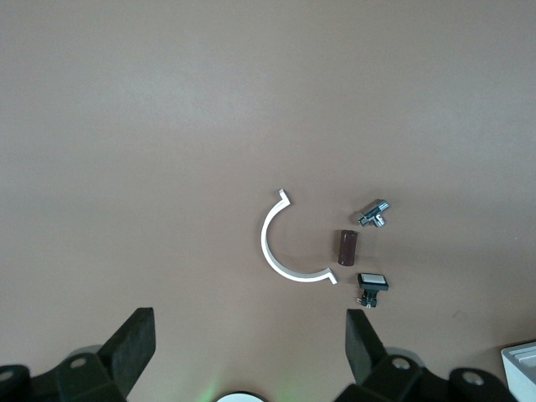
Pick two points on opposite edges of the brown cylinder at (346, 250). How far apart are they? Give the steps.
True size ≈ 6.5 cm
Edges: (345, 266), (349, 230)
Apparent size = √((349 − 345)² + (266 − 230)²) = 36 px
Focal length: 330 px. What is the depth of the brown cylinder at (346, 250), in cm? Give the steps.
Depth = focal length × true size ÷ apparent size = 330 × 6.5 ÷ 36 = 59.6 cm
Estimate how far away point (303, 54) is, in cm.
54.8
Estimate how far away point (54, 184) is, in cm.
62.6
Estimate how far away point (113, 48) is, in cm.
56.8
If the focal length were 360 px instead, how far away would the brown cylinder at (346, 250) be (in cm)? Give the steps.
Depth = focal length × true size ÷ apparent size = 360 × 6.5 ÷ 36 = 65.0 cm
